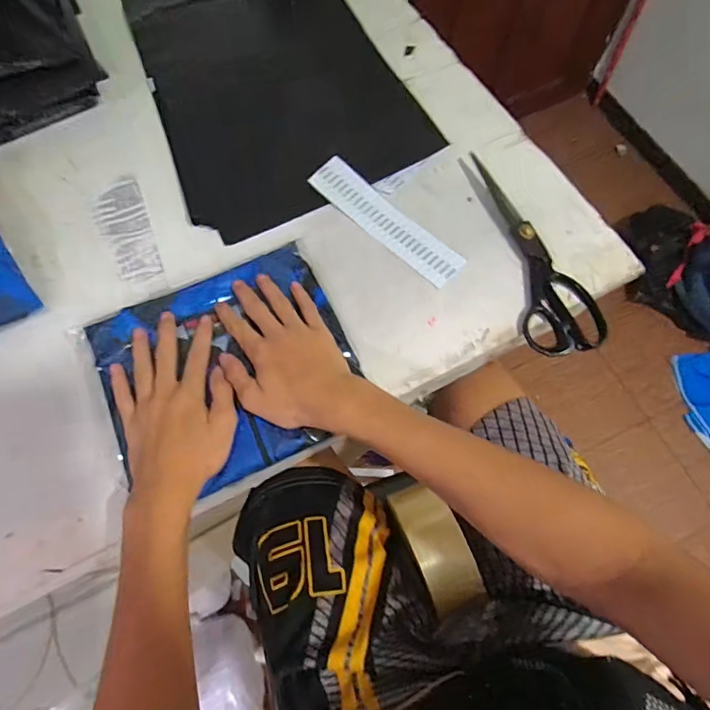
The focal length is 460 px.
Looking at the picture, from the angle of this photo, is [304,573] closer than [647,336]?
Yes

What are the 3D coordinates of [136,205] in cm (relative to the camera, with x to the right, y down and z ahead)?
(-25.3, -17.3, 52.9)

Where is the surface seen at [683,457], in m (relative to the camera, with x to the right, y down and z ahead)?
(0.917, 0.286, 1.274)

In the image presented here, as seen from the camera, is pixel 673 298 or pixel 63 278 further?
pixel 673 298

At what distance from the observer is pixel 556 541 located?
298mm

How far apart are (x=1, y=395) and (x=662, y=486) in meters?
1.50

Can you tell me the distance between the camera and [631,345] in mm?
1403

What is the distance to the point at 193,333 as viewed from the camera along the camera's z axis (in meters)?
0.44

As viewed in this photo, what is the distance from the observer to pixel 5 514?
0.41 m

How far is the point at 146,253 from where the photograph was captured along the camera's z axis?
19.85 inches

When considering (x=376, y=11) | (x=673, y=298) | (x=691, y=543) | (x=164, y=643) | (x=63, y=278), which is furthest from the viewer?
(x=673, y=298)

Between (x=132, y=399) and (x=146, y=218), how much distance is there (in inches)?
9.00

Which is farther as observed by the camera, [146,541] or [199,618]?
[199,618]

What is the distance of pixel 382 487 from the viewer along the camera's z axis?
0.54 m

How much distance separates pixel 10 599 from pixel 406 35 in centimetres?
74.9

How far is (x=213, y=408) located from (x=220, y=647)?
0.89 meters

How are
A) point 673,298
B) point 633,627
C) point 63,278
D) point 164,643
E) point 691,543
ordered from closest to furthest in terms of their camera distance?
point 633,627
point 164,643
point 63,278
point 691,543
point 673,298

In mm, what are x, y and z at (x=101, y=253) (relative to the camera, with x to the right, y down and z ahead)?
(-281, -112, 507)

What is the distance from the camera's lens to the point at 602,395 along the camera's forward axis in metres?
1.35

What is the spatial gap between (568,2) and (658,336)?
3.385ft

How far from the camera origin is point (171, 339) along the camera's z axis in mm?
438

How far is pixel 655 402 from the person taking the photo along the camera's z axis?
133.0cm

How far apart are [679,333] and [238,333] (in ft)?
4.79
